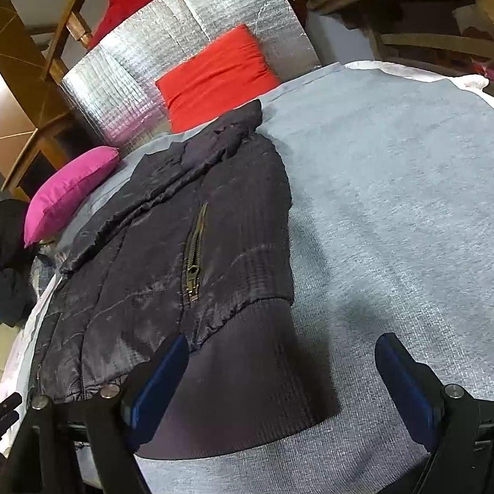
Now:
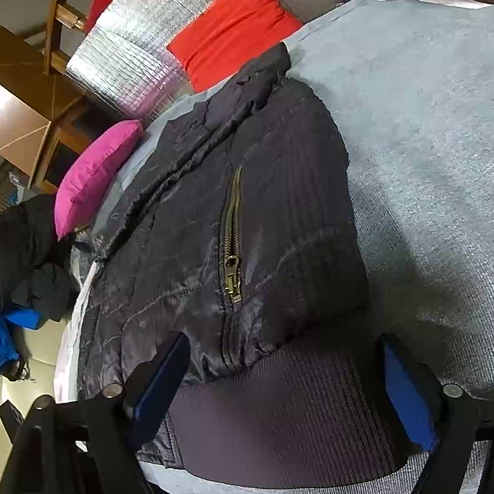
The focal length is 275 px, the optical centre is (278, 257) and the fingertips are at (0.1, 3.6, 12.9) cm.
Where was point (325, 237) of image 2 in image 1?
[265, 248]
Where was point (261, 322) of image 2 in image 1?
[213, 308]
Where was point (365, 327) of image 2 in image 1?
[289, 314]
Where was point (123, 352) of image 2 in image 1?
[85, 345]
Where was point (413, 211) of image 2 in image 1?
[331, 237]
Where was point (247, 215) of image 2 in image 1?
[209, 238]
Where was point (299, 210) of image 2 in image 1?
[249, 232]
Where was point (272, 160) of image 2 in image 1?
[234, 198]
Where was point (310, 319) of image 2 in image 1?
[248, 304]
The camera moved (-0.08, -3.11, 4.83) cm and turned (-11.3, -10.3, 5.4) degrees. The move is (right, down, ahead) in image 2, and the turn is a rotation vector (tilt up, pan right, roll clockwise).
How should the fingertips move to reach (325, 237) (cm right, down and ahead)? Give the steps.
Same point in image 1: (265, 248)
Lens distortion: small
Without the rotation = (265, 248) rotated by (11.3, 10.3, -5.4) degrees = (312, 191)
Parallax in y = 191 − 237 = -46 px
Pixels from centre = 191 − 257 = -66 px
Depth = (focal length × move down − pixels from centre × move ahead) / parallax = (275 × (-3.11) − (-66) × 4.83) / (-46) = (-855.25 − (-318.78)) / (-46) = -536.47 / (-46) = 11.7 cm
Right of the camera = (x − centre x) × depth / focal length = (325 − 278) × 11.7 / 275 = 2.0 cm
Down from the camera = (y − centre y) × depth / focal length = (237 − 257) × 11.7 / 275 = -0.9 cm
From the fingertips = (right, down, depth) − fingertips = (2.0, -0.9, 11.7) − (0.1, 3.6, 12.9) = (1.9, -4.5, -1.2) cm
Between the fingers? no
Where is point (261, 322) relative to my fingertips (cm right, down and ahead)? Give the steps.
Same point in image 1: (213, 308)
Lens distortion: small
Without the rotation = (213, 308) rotated by (11.3, 10.3, -5.4) degrees = (267, 256)
Parallax in y = 256 − 322 = -66 px
Pixels from centre = 256 − 257 = -1 px
Depth = (focal length × move down − pixels from centre × move ahead) / parallax = (275 × (-3.11) − (-1) × 4.83) / (-66) = (-855.25 − (-4.83)) / (-66) = -850.42 / (-66) = 12.9 cm
Right of the camera = (x − centre x) × depth / focal length = (261 − 278) × 12.9 / 275 = -0.8 cm
Down from the camera = (y − centre y) × depth / focal length = (322 − 257) × 12.9 / 275 = 3.0 cm
From the fingertips = (right, down, depth) − fingertips = (-0.8, 3.0, 12.9) − (0.1, 3.6, 12.9) = (-0.9, -0.6, 0.0) cm
Between the fingers? yes
